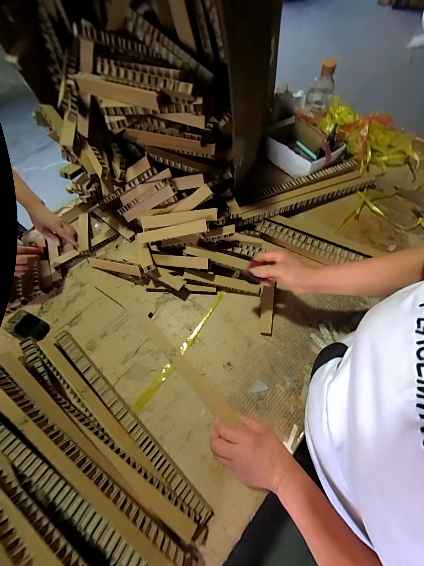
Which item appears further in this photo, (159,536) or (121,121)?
(121,121)

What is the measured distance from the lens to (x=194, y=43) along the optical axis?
0.407 m

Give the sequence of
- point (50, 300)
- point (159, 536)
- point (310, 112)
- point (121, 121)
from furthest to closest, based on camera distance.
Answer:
point (310, 112) → point (50, 300) → point (121, 121) → point (159, 536)

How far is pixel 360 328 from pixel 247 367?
12.13 inches

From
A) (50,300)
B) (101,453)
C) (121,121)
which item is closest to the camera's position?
(101,453)

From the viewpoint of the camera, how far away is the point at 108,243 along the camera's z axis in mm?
681

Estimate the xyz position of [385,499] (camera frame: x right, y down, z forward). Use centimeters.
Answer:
(12.8, 15.9, 16.2)

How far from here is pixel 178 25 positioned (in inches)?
15.59

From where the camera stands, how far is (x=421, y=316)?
19.5 cm

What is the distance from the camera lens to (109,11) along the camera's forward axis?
466 millimetres

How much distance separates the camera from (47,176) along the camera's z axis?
71.33 inches

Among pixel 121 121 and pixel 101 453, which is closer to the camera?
pixel 101 453

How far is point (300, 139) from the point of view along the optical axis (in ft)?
2.670

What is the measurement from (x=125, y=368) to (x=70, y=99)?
1.974ft

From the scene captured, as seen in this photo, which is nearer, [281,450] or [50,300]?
[281,450]

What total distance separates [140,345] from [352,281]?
0.476 metres

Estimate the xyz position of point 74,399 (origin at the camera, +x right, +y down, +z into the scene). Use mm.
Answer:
(-291, 247, 465)

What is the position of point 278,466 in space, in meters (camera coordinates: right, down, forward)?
(0.103, 0.286, 0.342)

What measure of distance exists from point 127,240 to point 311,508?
697 millimetres

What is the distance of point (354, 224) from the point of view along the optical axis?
648mm

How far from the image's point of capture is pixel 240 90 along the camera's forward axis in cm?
66.3

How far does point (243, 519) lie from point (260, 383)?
0.760 ft

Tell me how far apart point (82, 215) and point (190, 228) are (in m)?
0.420
